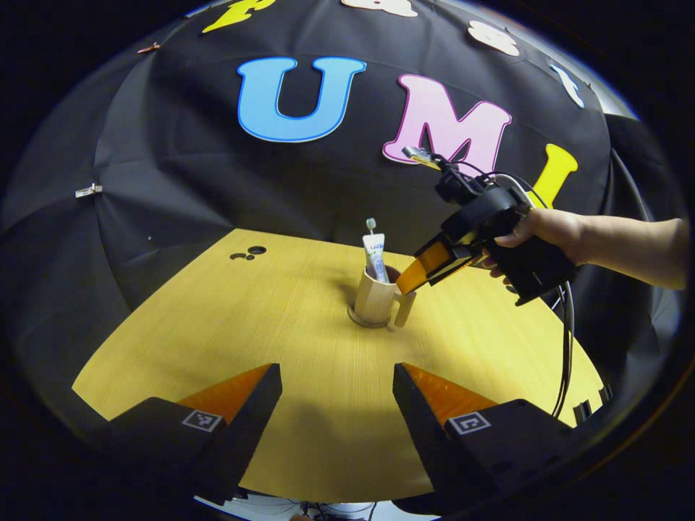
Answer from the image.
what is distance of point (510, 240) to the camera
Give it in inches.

About 8.3 inches.

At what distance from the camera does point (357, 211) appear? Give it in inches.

About 26.2 inches.

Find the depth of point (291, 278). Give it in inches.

About 20.7 inches.

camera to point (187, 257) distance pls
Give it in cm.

About 59.3 centimetres.

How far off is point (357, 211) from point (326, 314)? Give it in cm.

About 37.0 centimetres.

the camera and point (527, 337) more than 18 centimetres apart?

Yes.

